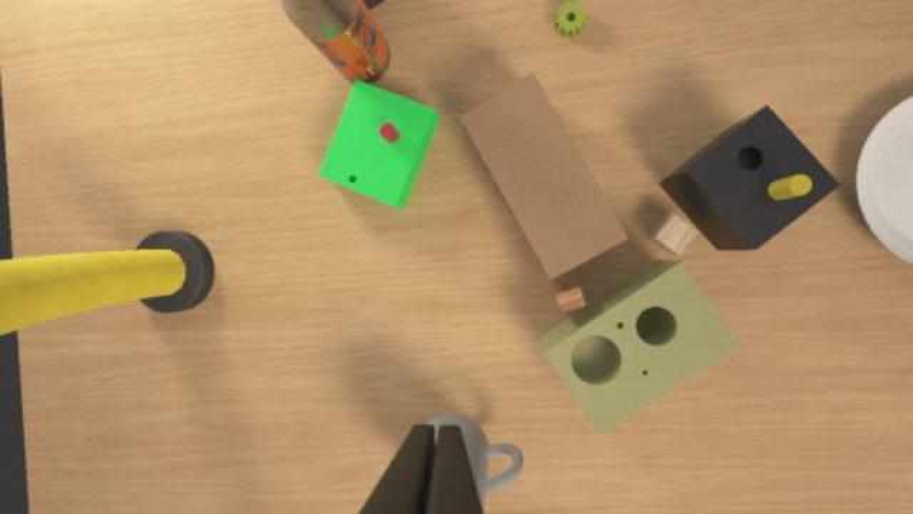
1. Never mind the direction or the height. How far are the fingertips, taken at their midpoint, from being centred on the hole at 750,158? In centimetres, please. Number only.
24
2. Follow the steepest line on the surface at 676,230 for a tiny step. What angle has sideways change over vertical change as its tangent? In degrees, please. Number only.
90
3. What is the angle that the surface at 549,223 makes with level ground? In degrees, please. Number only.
0
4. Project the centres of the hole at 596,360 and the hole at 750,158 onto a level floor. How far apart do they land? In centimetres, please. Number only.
21
